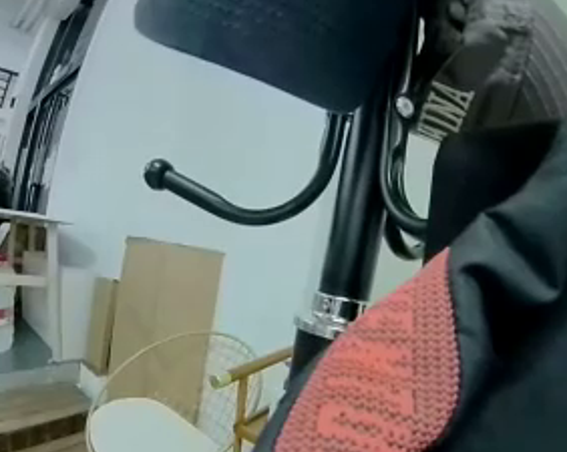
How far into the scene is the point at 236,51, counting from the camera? ~10.9 centimetres
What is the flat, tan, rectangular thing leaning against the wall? A sheet of cardboard
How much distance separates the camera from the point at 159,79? ~156.4 centimetres
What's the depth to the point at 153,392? ~110.0 centimetres
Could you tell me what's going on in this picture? It is a close view of a black coat stand with curved hooks and dark items hanging on it, with chairs and a tan board near a pale wall behind.
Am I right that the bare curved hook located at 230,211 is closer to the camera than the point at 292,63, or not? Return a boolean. False
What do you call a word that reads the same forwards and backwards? A palindrome
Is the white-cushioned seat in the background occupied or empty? The seat is empty.
